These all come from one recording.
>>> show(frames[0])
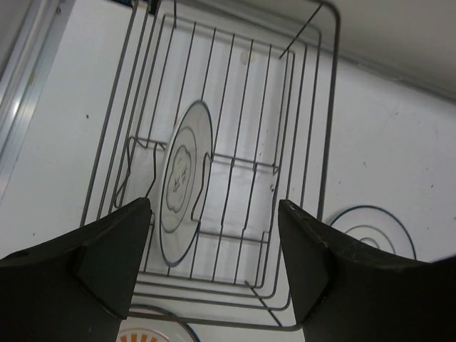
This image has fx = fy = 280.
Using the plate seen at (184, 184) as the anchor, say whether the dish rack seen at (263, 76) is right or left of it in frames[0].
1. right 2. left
1.
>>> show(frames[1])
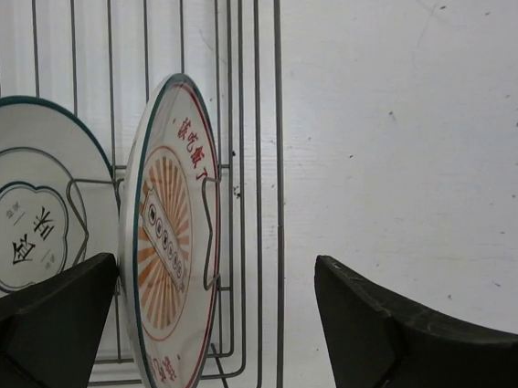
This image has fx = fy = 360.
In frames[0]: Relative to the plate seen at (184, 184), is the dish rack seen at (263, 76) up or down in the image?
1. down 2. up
2.
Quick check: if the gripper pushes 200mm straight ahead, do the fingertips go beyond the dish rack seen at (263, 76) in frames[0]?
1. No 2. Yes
1.
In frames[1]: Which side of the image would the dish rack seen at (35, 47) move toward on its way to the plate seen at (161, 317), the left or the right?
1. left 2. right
2.
